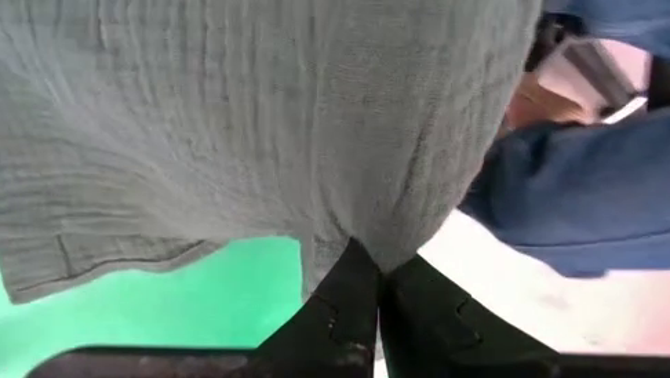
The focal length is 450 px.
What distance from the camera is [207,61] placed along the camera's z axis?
0.158 metres

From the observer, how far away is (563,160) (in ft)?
1.452

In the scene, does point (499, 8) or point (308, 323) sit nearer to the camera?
point (308, 323)

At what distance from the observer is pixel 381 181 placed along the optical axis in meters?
0.113

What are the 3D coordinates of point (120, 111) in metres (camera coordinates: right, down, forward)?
(-0.083, -0.030, 0.169)

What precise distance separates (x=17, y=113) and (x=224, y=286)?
0.128 meters

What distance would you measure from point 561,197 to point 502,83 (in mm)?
366

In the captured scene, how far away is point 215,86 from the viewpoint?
0.159 m

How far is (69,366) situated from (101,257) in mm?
202

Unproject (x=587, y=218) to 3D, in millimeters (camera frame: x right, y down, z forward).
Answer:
(237, 28, 425)

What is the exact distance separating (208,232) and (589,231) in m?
0.372

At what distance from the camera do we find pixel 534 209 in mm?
462

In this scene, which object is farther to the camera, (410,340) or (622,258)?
(622,258)

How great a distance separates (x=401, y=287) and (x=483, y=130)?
0.188 ft

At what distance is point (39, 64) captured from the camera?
6.46 inches

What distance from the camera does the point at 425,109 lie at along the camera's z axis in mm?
118

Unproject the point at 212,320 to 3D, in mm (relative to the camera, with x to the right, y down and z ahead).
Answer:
(-69, 74, 250)

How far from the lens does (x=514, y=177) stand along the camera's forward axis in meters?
0.477

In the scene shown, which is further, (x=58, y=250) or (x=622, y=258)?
(x=622, y=258)

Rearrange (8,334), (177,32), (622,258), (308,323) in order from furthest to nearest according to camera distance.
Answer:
(622,258) → (8,334) → (177,32) → (308,323)

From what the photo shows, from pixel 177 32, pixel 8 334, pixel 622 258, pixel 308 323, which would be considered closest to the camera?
pixel 308 323

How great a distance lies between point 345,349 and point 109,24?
0.154 meters

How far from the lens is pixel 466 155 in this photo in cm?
11.5
